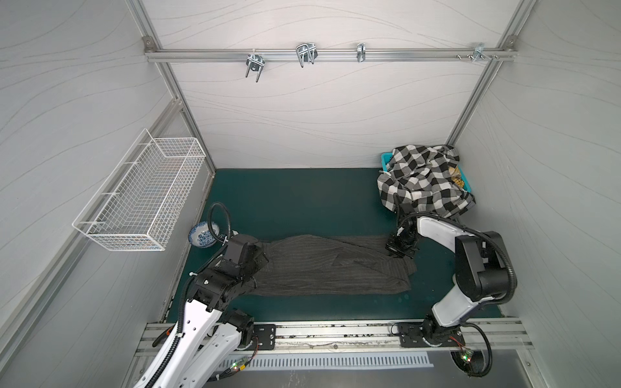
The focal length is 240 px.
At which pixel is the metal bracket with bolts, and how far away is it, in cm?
(477, 52), 79.1 cm
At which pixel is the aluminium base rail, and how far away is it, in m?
(339, 337), 0.763 m
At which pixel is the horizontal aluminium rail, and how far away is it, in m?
(151, 54), 0.792 m
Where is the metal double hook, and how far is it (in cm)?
(307, 53), 79.1 cm
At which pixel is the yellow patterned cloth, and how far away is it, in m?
(453, 171), 1.082 m
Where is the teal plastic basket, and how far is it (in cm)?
(386, 158), 116.8 cm
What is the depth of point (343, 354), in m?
0.72
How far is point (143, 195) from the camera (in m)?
0.72
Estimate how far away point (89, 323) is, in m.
0.58
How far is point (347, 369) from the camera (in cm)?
70.4
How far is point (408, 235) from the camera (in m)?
0.77
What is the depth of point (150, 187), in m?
0.74
